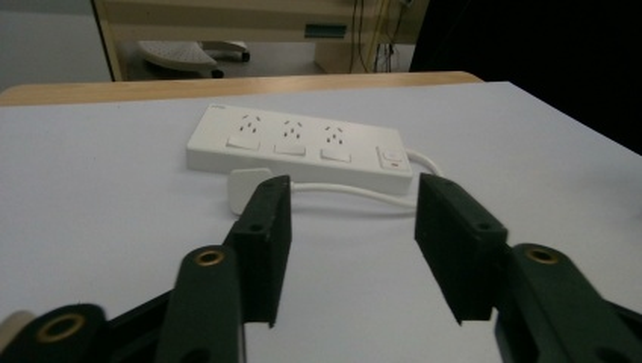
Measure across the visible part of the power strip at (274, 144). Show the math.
True size ≈ 20.8 cm
Edge pixels: (192, 135), (407, 161)
Apparent size = √((407 - 192)² + (161 - 135)²) = 217 px
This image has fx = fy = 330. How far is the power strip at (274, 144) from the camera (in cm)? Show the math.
Depth = focal length · true size / apparent size = 330 · 20.8 / 217 = 31.6 cm
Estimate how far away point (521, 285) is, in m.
0.062
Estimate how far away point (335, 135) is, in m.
0.346
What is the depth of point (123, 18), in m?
1.192
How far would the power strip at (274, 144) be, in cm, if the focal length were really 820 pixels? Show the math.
Depth = focal length · true size / apparent size = 820 · 20.8 / 217 = 78.6 cm
